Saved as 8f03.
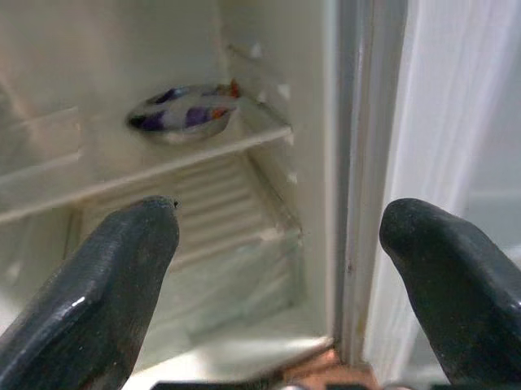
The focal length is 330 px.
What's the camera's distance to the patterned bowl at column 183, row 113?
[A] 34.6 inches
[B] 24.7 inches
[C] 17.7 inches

C

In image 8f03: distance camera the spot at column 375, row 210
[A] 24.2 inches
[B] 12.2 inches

B

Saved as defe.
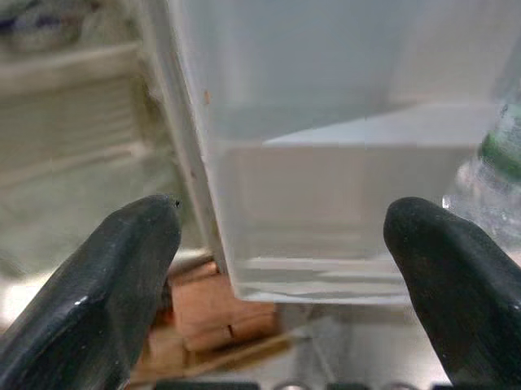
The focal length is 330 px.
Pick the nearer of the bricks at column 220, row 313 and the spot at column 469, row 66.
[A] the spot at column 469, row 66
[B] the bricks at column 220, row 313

A

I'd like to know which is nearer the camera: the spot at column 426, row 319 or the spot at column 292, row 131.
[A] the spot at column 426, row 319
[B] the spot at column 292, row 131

A

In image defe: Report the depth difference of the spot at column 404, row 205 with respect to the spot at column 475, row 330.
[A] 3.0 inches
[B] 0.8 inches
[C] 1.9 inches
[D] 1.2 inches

D

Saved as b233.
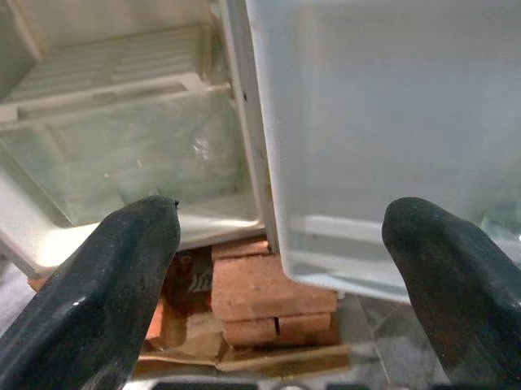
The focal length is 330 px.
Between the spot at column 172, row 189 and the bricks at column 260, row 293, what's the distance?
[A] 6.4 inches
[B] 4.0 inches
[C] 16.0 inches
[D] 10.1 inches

D

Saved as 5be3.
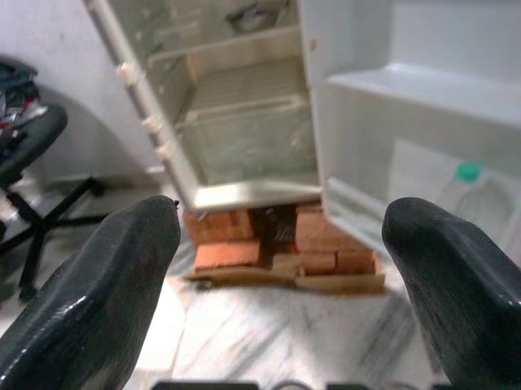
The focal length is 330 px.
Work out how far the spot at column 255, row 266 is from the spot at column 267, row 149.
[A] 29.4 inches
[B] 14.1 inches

B

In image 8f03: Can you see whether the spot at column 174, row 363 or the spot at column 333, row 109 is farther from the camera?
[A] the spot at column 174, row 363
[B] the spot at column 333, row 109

A

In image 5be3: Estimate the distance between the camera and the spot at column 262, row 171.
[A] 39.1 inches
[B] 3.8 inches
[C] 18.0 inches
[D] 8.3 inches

A

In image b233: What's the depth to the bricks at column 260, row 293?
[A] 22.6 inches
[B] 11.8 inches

A

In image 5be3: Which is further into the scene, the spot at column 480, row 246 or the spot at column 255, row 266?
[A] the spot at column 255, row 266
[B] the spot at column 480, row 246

A

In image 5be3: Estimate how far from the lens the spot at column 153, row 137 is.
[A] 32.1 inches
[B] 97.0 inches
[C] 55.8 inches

A

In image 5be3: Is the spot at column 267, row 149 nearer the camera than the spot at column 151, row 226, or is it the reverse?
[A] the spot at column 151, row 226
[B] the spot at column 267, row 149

A

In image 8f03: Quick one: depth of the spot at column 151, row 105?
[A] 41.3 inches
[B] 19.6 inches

B

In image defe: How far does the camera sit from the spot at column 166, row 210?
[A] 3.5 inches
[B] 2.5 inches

A

